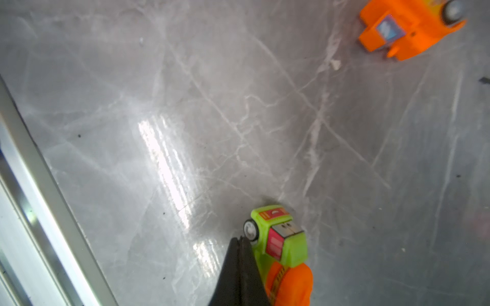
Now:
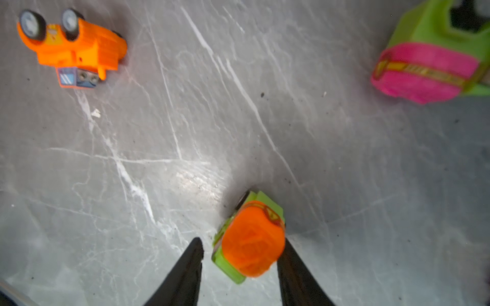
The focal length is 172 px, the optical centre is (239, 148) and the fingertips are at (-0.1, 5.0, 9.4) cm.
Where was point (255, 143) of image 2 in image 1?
[429, 202]
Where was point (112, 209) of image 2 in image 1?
[272, 152]
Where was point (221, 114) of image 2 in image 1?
[425, 163]
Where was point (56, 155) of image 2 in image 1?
[259, 53]
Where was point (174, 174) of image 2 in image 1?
[356, 172]
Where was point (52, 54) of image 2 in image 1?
[408, 8]
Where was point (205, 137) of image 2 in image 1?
[402, 168]
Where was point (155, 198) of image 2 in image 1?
[323, 177]
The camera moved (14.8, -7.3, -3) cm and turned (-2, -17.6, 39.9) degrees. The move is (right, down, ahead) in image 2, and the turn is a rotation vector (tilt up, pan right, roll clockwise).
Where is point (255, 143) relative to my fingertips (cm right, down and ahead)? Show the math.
In image 1: (429, 202)
Lens distortion: small
Without the rotation = (429, 202) rotated by (2, 17.6, -39.9) degrees = (595, -16)
Shift in x = 595 - 255 = 340 px
Pixels from centre = 595 - 239 = 356 px
Depth = (focal length · move right - pixels from centre · move ahead) / shift = (172 · 14.8 - 356 · (-3)) / 340 = (2545.6 - (-1068)) / 340 = 3613.6 / 340 = 10.6 cm
Right of the camera = (x - centre x) · depth / focal length = (255 - 239) · 10.6 / 172 = 1.0 cm
Down from the camera = (y - centre y) · depth / focal length = (143 - 148) · 10.6 / 172 = -0.3 cm
From the fingertips = (right, down, depth) - fingertips = (1.0, -0.3, 10.6) - (-0.1, 5.0, 9.4) = (1.1, -5.3, 1.2) cm
If I closed now, would that point be between the fingertips? no
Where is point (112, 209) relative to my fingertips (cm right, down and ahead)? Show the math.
In image 1: (272, 152)
Lens distortion: small
Without the rotation = (272, 152) rotated by (2, 17.6, -39.9) degrees = (320, 103)
Shift in x = 320 - 112 = 208 px
Pixels from centre = 320 - 239 = 81 px
Depth = (focal length · move right - pixels from centre · move ahead) / shift = (172 · 14.8 - 81 · (-3)) / 208 = (2545.6 - (-243)) / 208 = 2788.6 / 208 = 13.4 cm
Right of the camera ≈ -9.9 cm
Down from the camera ≈ 4.5 cm
From the fingertips = (right, down, depth) - fingertips = (-9.9, 4.5, 13.4) - (-0.1, 5.0, 9.4) = (-9.8, -0.5, 4.0) cm
If I closed now, would that point be between the fingertips? no
